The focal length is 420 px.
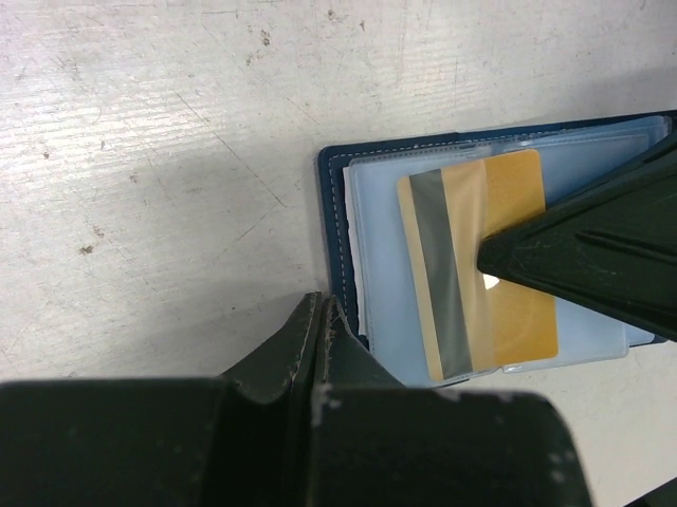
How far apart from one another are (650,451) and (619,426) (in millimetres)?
37

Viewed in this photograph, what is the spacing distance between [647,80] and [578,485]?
0.224 metres

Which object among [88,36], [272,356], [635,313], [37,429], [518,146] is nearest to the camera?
[37,429]

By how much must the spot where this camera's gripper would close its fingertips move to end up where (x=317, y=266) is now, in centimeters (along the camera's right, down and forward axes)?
(-0.2, -1.4, 0.1)

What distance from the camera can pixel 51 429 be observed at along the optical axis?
3.1 centimetres

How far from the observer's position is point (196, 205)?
132mm

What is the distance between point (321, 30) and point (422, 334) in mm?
114

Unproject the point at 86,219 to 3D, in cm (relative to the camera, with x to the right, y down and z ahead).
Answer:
(-7.4, -1.2, 12.3)

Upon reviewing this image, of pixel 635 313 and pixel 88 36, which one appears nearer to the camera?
pixel 88 36

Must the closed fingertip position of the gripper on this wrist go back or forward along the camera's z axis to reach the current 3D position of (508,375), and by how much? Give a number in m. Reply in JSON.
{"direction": "forward", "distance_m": 0.043}

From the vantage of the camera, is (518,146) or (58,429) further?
(518,146)

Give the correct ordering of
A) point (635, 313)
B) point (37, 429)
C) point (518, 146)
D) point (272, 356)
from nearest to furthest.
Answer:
point (37, 429)
point (272, 356)
point (635, 313)
point (518, 146)

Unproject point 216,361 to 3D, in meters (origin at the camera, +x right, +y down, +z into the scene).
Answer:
(-0.042, 0.036, 0.144)

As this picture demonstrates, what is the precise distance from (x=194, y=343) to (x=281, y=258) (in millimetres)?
41

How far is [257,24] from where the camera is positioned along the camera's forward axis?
0.129m

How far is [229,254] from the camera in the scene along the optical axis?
13.9 cm

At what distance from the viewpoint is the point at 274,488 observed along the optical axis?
0.062 metres

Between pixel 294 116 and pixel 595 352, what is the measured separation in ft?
0.502

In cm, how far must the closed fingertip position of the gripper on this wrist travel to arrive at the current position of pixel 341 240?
2.5

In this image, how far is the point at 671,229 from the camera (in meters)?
0.129

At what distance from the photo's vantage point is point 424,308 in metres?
0.159

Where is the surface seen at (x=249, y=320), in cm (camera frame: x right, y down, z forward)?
(-3.0, 2.2, 14.6)

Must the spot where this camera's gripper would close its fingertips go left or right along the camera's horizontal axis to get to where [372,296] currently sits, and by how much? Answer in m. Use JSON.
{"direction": "right", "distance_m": 0.019}

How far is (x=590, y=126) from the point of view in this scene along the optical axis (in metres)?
0.179

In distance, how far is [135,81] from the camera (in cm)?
12.0

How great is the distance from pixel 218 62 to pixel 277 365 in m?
0.095

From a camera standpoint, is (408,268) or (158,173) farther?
(408,268)
